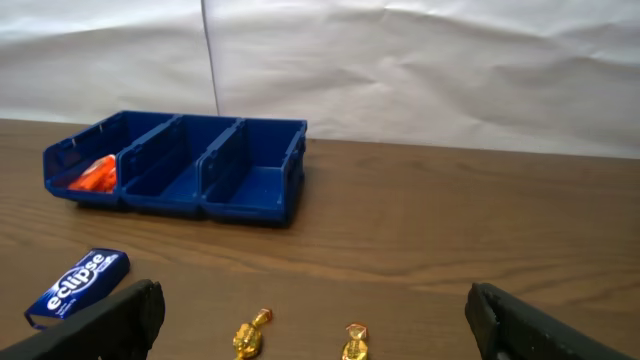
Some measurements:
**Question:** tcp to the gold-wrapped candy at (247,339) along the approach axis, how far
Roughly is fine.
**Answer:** 93 mm.

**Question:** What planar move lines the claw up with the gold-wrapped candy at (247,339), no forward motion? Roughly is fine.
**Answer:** 58 mm to the left, 156 mm down.

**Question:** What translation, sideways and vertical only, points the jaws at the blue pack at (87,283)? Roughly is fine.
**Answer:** 206 mm to the left, 139 mm down.

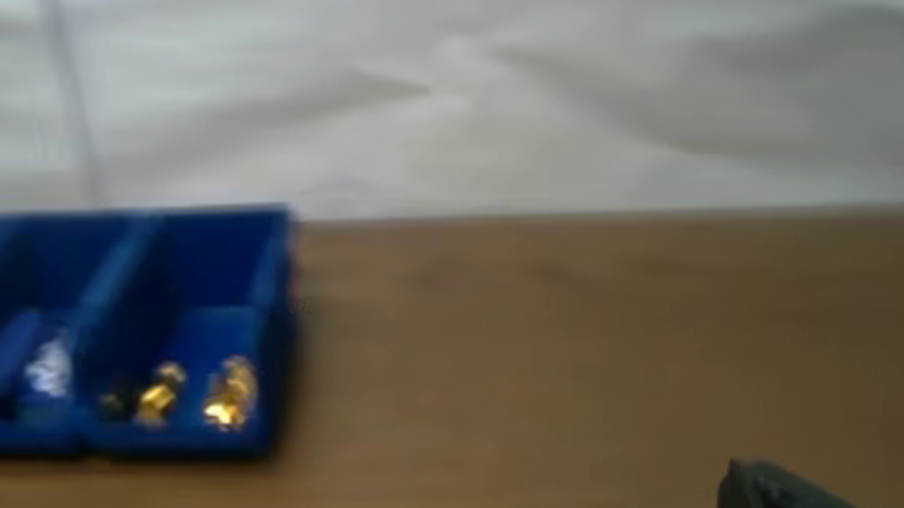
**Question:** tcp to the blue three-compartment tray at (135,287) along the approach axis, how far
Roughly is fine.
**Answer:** 340 mm.

